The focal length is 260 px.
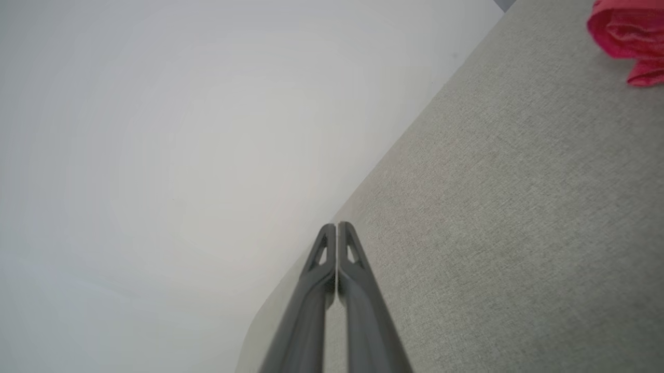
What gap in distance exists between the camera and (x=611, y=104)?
15.1 cm

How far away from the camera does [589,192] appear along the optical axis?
143 millimetres

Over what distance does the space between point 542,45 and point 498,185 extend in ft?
0.48

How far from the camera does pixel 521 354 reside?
14.1 centimetres

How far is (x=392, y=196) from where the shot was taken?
319mm

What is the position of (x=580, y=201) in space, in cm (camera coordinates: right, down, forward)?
(14.6, 0.9, 14.5)

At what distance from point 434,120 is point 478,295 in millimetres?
219

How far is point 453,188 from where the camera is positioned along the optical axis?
23.5 centimetres

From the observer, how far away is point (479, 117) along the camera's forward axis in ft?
0.82

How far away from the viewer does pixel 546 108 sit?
0.19m

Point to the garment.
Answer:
(627,36)

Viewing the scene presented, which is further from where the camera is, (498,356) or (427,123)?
(427,123)

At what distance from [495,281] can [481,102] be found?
18.0 cm

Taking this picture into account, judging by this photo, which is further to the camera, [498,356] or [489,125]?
[489,125]

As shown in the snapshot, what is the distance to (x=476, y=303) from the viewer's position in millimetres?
173

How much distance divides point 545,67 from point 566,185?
11.9cm

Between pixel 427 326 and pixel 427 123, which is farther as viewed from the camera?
pixel 427 123

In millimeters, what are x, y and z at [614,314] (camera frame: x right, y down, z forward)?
(136, 62, 114)
